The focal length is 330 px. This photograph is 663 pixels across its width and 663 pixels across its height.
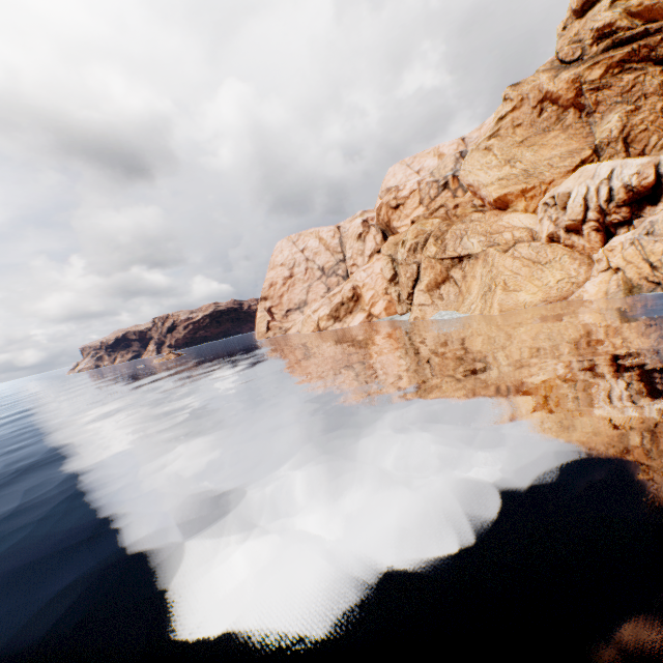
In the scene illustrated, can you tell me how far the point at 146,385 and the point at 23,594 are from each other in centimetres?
4226

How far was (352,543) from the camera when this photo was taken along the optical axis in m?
8.29

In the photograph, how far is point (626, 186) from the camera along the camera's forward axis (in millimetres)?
33469

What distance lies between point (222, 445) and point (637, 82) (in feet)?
166

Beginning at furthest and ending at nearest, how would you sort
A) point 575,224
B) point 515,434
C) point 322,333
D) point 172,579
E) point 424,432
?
point 322,333 → point 575,224 → point 424,432 → point 515,434 → point 172,579

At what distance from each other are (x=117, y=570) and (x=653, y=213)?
1949 inches

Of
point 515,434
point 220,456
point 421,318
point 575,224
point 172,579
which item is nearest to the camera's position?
point 172,579

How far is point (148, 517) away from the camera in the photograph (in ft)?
38.9

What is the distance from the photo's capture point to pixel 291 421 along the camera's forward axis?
1838cm

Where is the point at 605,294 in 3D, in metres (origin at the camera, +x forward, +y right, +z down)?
(32.00, 26.45, -3.55)

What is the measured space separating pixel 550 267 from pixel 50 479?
160 feet

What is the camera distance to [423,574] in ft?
22.8

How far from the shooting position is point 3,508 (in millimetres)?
15812

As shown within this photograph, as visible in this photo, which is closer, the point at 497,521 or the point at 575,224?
the point at 497,521

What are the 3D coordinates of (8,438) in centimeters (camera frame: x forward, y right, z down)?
(3278, -3191, 1060)

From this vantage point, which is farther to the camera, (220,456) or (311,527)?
(220,456)

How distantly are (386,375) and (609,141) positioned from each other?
1548 inches

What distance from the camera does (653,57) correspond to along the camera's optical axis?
32094 mm

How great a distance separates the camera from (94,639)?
7309 millimetres

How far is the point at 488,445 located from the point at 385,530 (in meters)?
4.99

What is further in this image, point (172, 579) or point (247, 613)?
point (172, 579)

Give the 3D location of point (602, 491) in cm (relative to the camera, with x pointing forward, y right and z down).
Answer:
(809, 661, 391)

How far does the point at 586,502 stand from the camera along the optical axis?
786 centimetres
